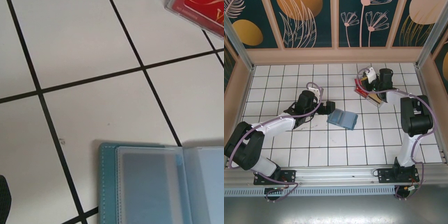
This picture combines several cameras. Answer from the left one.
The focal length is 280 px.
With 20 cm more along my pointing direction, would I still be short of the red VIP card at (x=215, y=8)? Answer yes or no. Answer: yes
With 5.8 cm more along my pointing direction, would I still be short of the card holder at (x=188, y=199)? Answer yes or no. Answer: yes
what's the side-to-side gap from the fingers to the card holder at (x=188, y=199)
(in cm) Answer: For the fingers to line up with the card holder at (x=188, y=199), the hand should shift 3.9 cm to the right.
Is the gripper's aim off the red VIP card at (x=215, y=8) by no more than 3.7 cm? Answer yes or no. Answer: no
